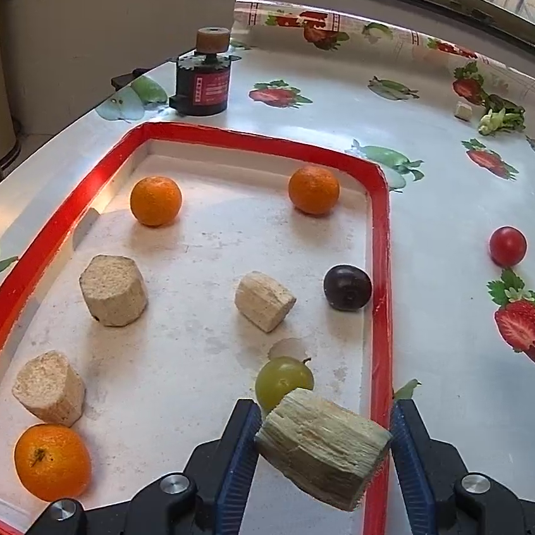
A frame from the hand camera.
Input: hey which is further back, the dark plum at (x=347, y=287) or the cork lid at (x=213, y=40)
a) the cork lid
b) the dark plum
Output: a
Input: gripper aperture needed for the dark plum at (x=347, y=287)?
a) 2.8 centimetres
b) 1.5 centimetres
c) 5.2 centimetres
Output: a
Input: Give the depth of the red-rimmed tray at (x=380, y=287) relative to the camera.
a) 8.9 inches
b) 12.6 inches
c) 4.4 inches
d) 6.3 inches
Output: a
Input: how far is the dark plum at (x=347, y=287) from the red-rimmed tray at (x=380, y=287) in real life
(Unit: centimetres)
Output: 2.1 centimetres
